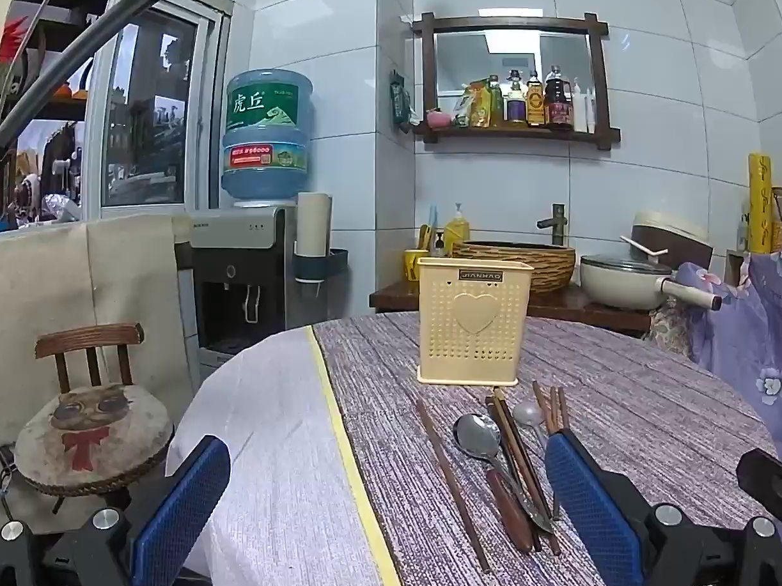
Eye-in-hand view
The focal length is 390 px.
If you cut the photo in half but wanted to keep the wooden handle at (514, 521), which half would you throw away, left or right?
left
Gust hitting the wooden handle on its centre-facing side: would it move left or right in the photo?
right
